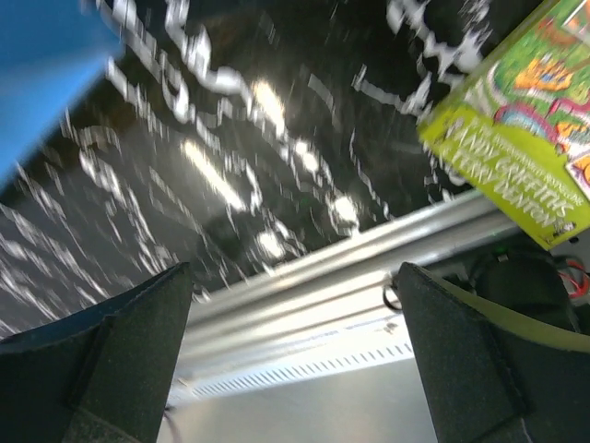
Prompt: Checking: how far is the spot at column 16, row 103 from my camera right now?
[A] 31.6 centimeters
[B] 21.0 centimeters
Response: [A]

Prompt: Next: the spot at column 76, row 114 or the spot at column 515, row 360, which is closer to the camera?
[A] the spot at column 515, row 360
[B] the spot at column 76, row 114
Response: [A]

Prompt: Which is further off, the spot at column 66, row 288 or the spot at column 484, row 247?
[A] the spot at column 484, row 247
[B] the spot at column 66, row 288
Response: [B]

